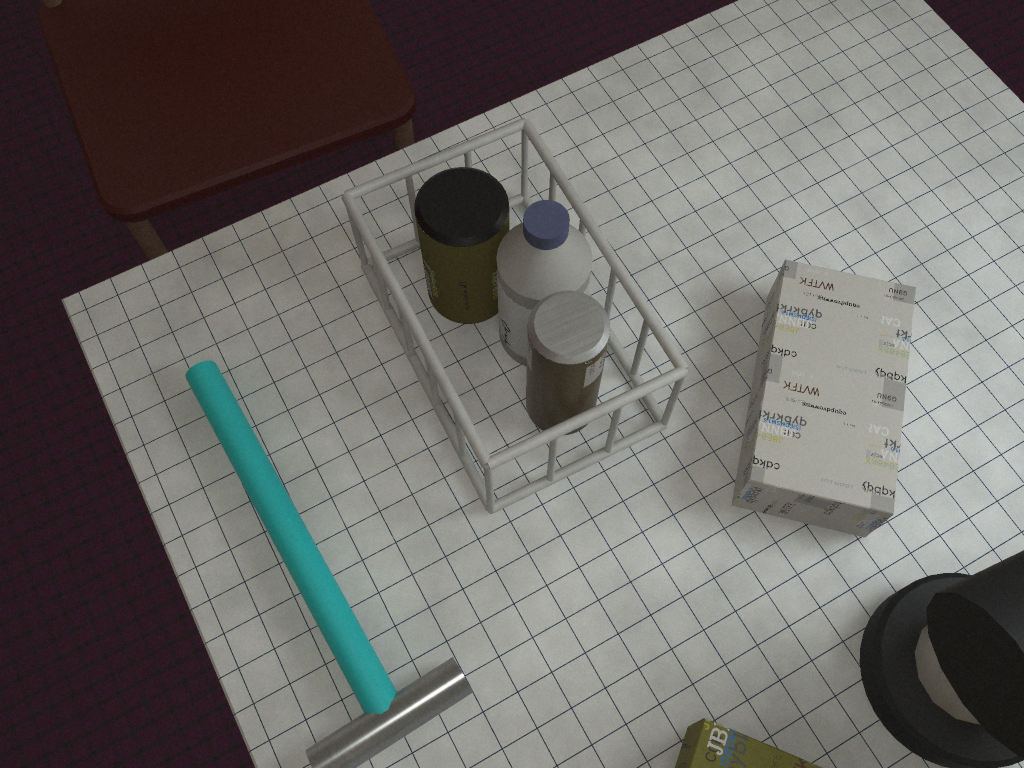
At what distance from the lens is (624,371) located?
2.466 feet

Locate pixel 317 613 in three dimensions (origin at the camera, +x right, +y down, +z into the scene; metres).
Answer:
(-0.131, 0.155, 0.654)

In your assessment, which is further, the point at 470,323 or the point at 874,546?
the point at 470,323

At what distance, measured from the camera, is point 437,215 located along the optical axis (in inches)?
26.23

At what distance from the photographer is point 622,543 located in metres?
0.696

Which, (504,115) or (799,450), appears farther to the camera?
(504,115)

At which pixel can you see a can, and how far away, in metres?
(564, 357), 0.610 metres

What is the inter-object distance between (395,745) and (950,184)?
634 mm

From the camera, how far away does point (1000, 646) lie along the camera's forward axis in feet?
1.599

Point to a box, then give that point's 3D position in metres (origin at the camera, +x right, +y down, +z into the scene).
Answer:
(827, 400), at (0.220, 0.012, 0.677)

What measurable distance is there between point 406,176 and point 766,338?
0.293 metres

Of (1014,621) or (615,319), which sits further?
(615,319)

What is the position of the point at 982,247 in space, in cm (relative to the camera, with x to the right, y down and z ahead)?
(38.7, -11.2, 79.6)

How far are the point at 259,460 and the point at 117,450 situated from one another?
1013 mm

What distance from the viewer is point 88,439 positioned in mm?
1604

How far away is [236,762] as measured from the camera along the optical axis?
4.589ft

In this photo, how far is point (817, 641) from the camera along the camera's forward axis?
2.190ft

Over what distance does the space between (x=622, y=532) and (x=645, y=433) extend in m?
0.076

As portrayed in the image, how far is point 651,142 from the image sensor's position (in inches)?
33.11
